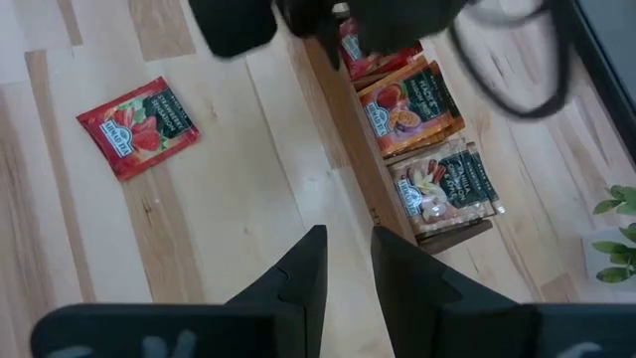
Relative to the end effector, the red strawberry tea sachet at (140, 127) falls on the left.
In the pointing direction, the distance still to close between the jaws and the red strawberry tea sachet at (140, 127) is 17.2 centimeters.
